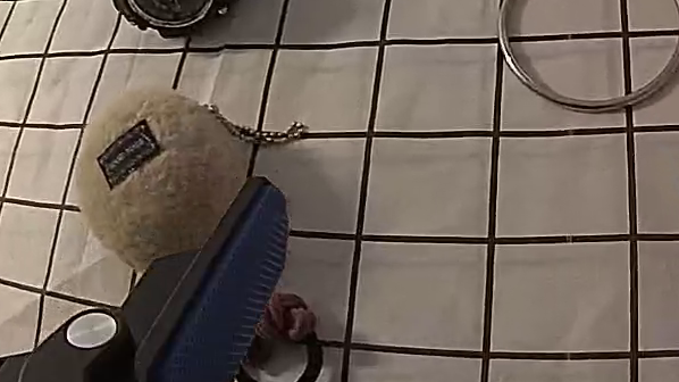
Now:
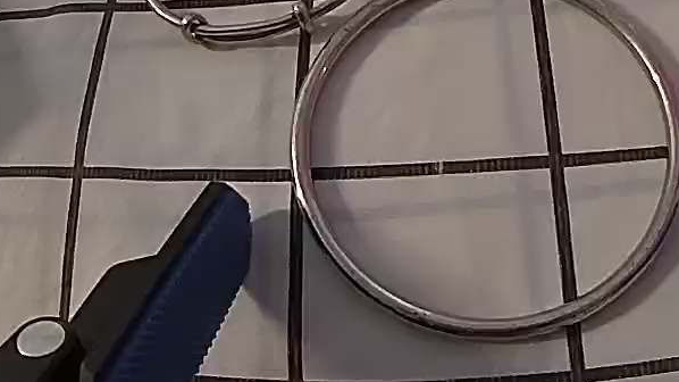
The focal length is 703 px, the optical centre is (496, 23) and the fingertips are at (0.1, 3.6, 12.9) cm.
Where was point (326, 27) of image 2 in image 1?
out of view
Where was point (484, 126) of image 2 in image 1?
[592, 19]
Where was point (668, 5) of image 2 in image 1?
out of view
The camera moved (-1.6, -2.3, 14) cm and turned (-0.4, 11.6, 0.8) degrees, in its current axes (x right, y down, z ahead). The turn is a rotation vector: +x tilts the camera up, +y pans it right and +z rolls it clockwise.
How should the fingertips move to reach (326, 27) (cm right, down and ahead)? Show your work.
In image 1: out of view, so can't triangulate
Estimated depth ~ 13.8 cm
Right of the camera = (x - centre x) * depth / focal length = (326 - 496) * 13.8 / 703 = -3.3 cm
Down from the camera = (y - centre y) * depth / focal length = (27 - 23) * 13.8 / 703 = 0.1 cm
From the fingertips = (right, down, depth) - fingertips = (-3.3, 0.1, 13.8) - (0.1, 3.6, 12.9) = (-3.4, -3.5, 0.9) cm
Would closing now pinch that exact spot? no
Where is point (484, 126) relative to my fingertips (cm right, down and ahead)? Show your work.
In image 1: (592, 19)
Lens distortion: small
With the camera's turn undone = (592, 19) rotated by (0.4, -11.6, -0.8) degrees = (449, 14)
Shift in y = 14 - 126 = -112 px
Pixels from centre = 14 - 23 = -9 px
Depth = (focal length * move down - pixels from centre * move ahead) / shift = (703 * (-2.3) - (-9) * 14) / (-112) = (-1616.9 - (-126)) / (-112) = -1490.9 / (-112) = 13.3 cm
Right of the camera = (x - centre x) * depth / focal length = (484 - 496) * 13.3 / 703 = -0.2 cm
Down from the camera = (y - centre y) * depth / focal length = (126 - 23) * 13.3 / 703 = 1.9 cm
From the fingertips = (right, down, depth) - fingertips = (-0.2, 1.9, 13.3) - (0.1, 3.6, 12.9) = (-0.3, -1.7, 0.4) cm
Would closing now pinch that exact spot? maybe
